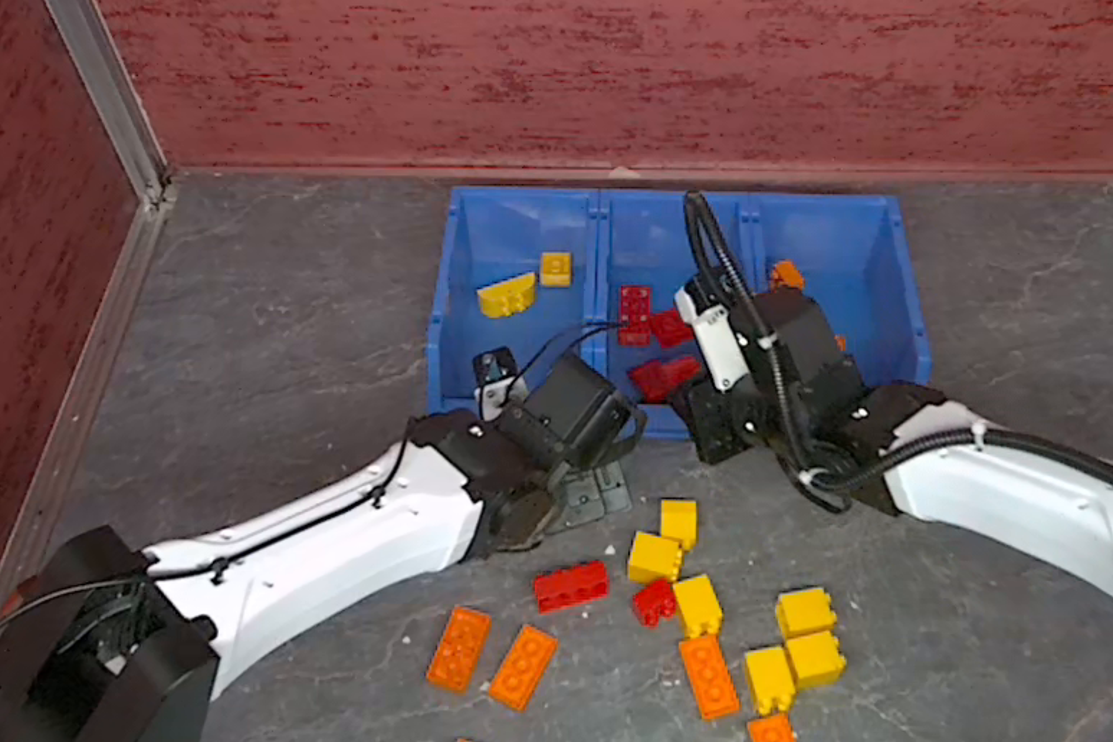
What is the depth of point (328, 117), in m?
1.215
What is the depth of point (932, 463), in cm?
61.4
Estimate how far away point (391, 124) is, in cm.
121.4
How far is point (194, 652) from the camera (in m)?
0.440
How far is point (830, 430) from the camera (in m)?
0.677
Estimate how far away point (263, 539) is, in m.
0.505
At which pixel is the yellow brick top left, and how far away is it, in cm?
(496, 301), 109.5 cm
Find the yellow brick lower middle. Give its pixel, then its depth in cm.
(770, 667), 85.3 cm
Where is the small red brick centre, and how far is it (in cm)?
(657, 601), 88.8 cm
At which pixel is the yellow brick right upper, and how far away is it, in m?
(801, 611), 0.887 m
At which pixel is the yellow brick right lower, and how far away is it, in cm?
(817, 659), 85.5 cm
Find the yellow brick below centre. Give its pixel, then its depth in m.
(702, 611), 0.886 m
